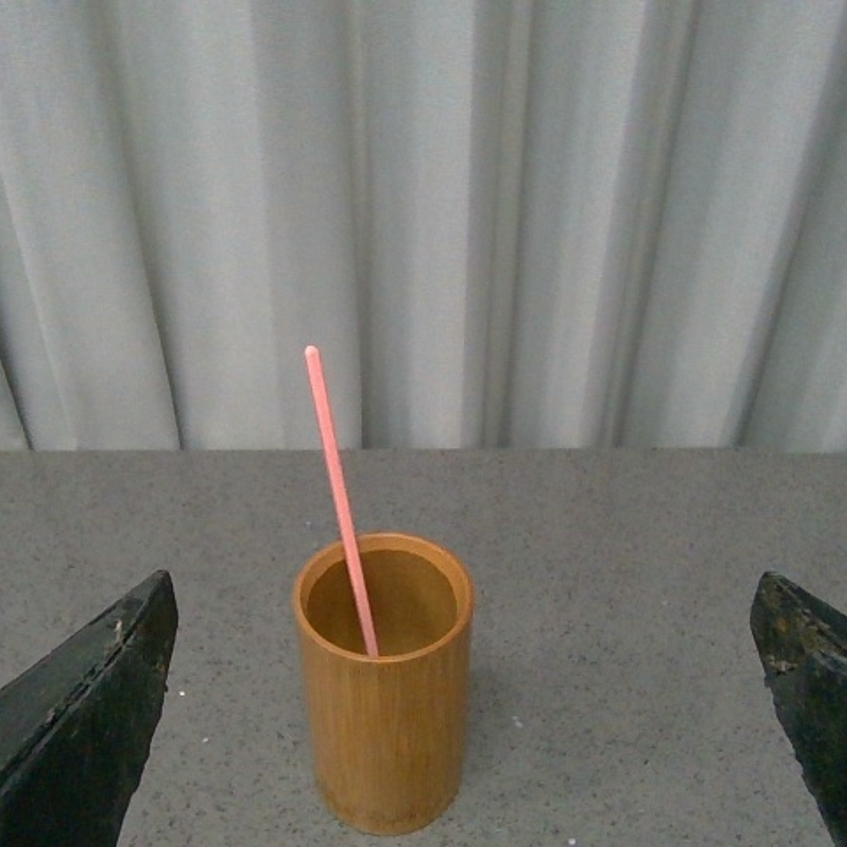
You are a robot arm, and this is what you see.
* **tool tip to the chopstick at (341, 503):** 24 cm.
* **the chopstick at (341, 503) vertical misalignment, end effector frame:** Down 13 cm.
